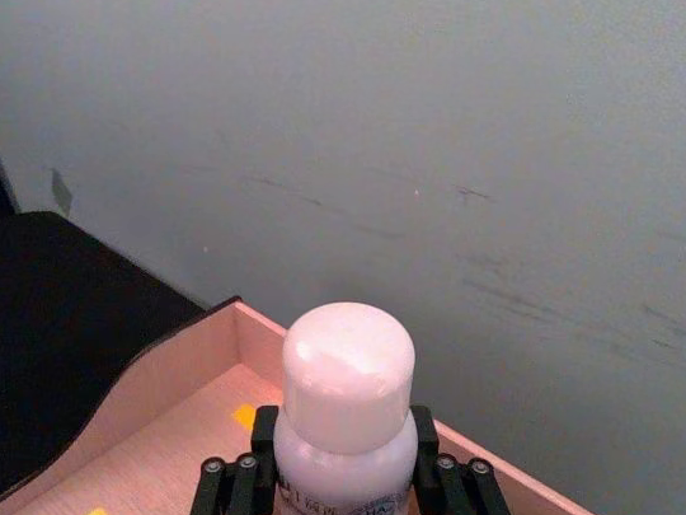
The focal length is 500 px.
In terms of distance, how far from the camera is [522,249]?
292mm

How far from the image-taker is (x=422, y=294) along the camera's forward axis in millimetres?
354

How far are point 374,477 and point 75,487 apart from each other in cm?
22.9

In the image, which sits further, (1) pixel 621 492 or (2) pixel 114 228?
(2) pixel 114 228

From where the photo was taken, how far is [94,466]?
0.286 metres

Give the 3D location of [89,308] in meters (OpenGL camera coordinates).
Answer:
(-0.288, -0.058, -0.553)

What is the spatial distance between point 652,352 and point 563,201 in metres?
0.093

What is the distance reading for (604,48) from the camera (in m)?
0.227

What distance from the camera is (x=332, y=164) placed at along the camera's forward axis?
0.358 m

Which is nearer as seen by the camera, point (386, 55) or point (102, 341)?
point (386, 55)

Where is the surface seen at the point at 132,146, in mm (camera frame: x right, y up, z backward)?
(-225, 118, -525)

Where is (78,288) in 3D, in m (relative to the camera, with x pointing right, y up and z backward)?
(-0.318, -0.037, -0.583)

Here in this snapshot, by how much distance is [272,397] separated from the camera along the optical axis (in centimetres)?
33.8

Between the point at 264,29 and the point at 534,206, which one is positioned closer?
the point at 534,206

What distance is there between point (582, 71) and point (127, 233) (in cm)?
54.7

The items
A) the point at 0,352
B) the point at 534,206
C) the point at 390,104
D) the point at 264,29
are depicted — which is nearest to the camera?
the point at 534,206

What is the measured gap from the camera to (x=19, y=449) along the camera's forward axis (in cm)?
39.1

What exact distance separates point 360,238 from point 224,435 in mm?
165

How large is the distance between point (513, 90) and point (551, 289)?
0.112 m

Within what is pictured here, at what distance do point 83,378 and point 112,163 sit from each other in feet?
0.820

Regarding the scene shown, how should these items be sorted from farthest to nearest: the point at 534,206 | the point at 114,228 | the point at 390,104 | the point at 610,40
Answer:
the point at 114,228 → the point at 390,104 → the point at 534,206 → the point at 610,40

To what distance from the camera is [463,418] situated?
37.9cm

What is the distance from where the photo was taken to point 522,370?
0.326m
